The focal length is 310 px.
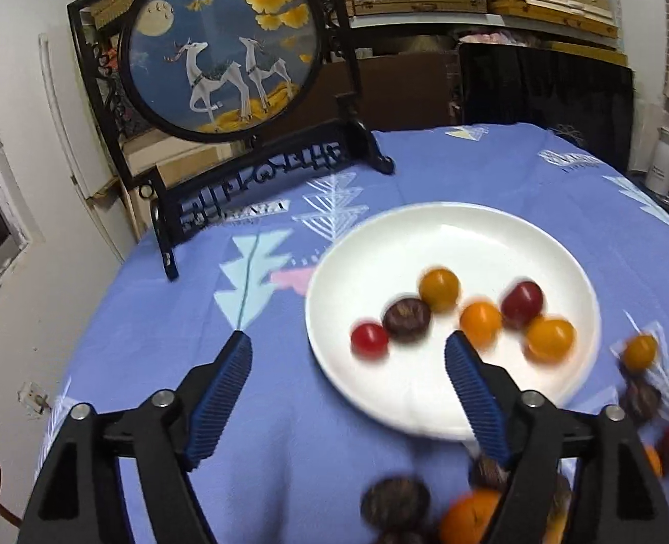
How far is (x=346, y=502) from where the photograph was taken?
165 millimetres

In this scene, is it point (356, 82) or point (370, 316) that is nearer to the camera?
point (370, 316)

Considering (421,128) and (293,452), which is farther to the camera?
(421,128)

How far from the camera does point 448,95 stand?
101.9 centimetres

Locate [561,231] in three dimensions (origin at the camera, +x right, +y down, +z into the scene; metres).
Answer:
(0.279, -0.047, 0.309)

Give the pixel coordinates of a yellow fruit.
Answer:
(639,352)

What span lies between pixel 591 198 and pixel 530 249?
0.205 m

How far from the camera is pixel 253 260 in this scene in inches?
14.74

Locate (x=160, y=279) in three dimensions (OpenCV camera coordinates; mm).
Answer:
(-240, 13, 386)

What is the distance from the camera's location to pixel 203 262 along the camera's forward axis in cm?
39.5

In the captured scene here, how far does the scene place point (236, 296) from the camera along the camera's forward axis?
33.3cm

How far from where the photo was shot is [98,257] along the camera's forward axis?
3.594ft

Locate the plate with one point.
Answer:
(453, 237)

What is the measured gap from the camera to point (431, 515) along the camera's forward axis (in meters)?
0.147

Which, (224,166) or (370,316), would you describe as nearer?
(370,316)

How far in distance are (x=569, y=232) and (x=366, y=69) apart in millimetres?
995

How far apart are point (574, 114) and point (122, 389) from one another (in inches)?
62.11

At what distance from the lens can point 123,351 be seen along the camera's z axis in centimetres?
29.3

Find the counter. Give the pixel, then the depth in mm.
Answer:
[158, 338], 304 mm

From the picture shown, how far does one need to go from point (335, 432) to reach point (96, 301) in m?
1.336

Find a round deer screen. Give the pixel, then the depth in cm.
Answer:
(221, 49), 32.6 cm

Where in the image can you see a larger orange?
[468, 521]
